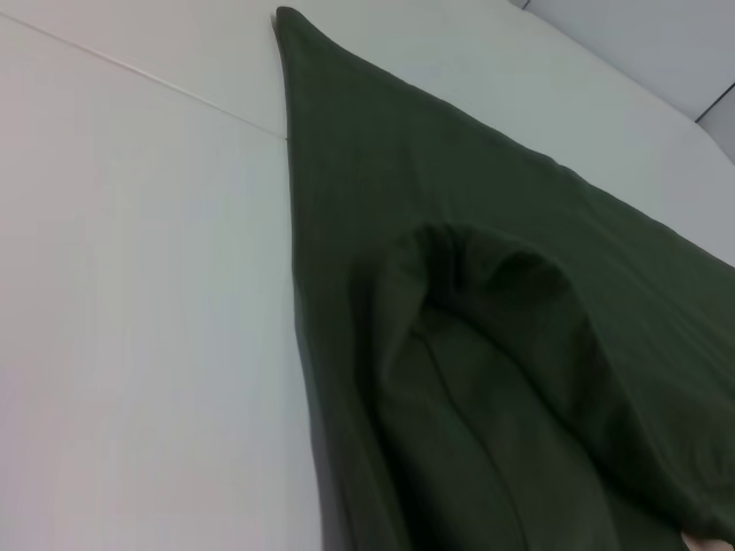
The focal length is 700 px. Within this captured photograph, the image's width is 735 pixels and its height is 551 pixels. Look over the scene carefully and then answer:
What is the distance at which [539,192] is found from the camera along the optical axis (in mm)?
495

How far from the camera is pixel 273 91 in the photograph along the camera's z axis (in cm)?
37.2

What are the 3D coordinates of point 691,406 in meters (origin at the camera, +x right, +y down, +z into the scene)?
(0.185, 0.071, 0.394)

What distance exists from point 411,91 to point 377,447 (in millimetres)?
306

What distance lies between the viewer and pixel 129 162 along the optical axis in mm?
264

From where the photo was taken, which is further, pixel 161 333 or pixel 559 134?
pixel 559 134

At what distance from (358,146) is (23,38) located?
0.551 feet

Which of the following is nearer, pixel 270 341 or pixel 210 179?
pixel 270 341

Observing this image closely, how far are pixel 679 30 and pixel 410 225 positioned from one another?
0.845 m

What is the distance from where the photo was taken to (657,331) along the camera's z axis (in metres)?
0.445

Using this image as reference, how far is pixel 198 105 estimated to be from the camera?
1.051 feet

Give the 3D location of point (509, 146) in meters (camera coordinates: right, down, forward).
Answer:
(0.111, -0.100, 0.522)

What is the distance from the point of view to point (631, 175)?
682 millimetres

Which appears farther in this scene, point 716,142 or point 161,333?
point 716,142

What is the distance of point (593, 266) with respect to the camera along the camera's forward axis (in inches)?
18.13

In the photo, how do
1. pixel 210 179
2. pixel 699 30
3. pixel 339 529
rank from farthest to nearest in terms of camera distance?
1. pixel 699 30
2. pixel 210 179
3. pixel 339 529

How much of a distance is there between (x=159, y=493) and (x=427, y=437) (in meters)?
0.100

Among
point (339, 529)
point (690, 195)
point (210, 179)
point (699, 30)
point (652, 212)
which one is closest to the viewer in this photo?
point (339, 529)

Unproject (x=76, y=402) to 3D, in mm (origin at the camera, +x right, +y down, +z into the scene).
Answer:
(-74, 32, 185)

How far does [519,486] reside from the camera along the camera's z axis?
259 mm

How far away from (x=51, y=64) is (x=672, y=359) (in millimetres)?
370

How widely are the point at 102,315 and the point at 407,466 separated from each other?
10.8 cm

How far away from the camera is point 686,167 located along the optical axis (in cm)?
85.9
